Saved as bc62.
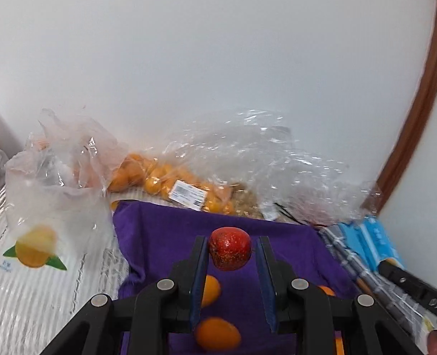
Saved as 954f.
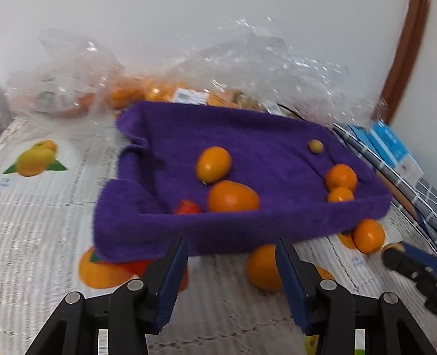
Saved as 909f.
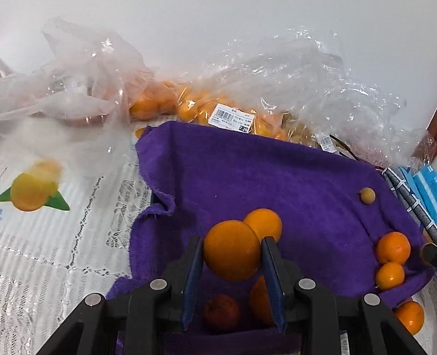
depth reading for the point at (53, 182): 17 centimetres
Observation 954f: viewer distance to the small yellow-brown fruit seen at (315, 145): 34 centimetres
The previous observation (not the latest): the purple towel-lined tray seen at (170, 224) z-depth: 14 centimetres
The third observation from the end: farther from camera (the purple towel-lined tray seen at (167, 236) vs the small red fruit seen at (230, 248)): the purple towel-lined tray
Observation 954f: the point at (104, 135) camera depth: 26 centimetres
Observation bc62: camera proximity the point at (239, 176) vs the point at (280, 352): the point at (280, 352)
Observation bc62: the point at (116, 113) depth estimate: 38 centimetres
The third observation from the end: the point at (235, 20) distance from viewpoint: 34 centimetres
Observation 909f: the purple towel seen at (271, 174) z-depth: 26 centimetres
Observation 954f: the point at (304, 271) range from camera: 8 centimetres
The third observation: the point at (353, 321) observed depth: 6 centimetres
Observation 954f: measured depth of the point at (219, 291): 14 centimetres
